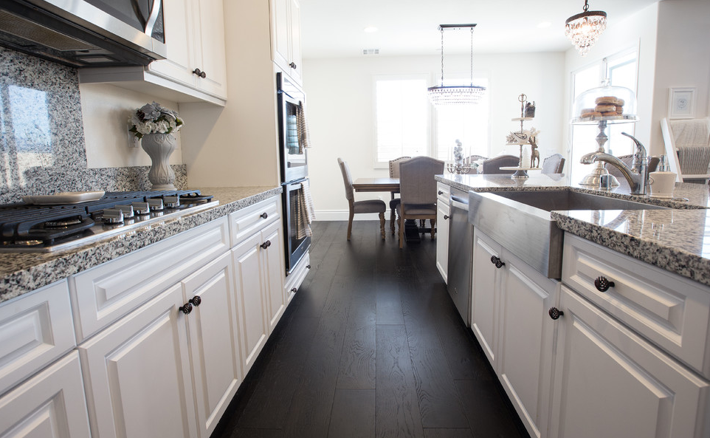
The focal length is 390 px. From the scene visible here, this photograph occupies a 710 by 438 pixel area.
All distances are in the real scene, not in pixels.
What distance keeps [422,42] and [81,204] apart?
5207 millimetres

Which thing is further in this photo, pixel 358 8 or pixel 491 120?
pixel 491 120

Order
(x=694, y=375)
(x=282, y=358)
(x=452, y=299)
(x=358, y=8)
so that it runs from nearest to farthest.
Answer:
1. (x=694, y=375)
2. (x=282, y=358)
3. (x=452, y=299)
4. (x=358, y=8)

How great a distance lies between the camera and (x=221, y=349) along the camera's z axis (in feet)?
4.70

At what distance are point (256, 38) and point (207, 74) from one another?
42cm

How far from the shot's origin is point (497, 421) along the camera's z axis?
1.51 m

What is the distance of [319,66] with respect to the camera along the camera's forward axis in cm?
618

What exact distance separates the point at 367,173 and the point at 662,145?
384 cm

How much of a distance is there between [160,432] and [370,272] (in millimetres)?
2579

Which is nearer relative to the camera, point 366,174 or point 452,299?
point 452,299

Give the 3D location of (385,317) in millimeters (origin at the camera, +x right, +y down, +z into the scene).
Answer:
(200, 640, 2531)

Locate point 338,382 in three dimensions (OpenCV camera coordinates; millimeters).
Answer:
(-77, 760, 1802)

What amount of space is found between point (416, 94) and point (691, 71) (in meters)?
3.36

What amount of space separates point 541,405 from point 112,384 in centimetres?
116

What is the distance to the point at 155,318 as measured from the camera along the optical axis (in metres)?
1.02

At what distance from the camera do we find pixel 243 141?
7.69 feet

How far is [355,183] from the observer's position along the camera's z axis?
4.78 meters

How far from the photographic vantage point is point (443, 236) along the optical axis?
2908mm

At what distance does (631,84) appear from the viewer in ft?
15.8

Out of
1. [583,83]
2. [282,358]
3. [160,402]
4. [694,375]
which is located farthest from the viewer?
[583,83]

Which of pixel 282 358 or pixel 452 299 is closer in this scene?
pixel 282 358

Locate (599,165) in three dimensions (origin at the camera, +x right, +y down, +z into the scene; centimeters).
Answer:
(119, -26, 188)

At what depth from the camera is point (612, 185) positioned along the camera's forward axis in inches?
68.6
